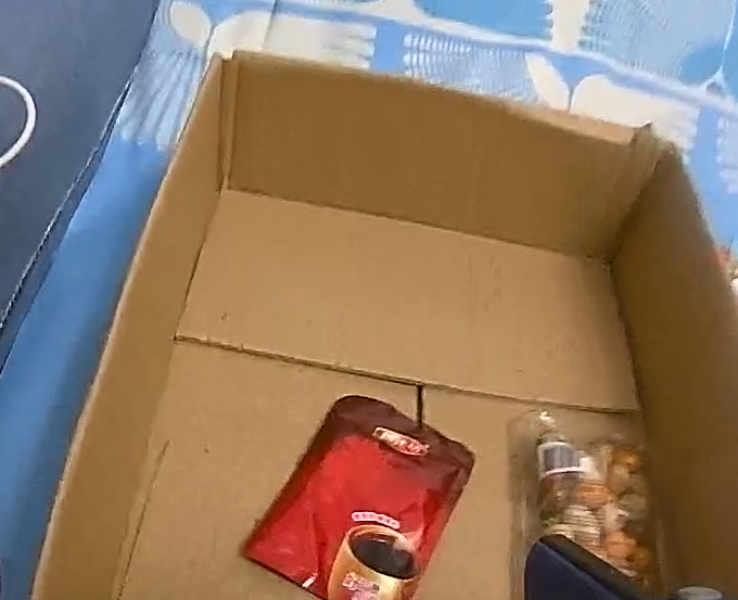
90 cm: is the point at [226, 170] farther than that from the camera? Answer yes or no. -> No.
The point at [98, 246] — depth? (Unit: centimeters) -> Somewhere near 51.2 cm.
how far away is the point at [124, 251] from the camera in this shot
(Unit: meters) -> Maybe 0.512 m.
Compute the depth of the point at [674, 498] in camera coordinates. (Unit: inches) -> I'd estimate 15.4 in.
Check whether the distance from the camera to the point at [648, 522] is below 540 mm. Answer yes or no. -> Yes.
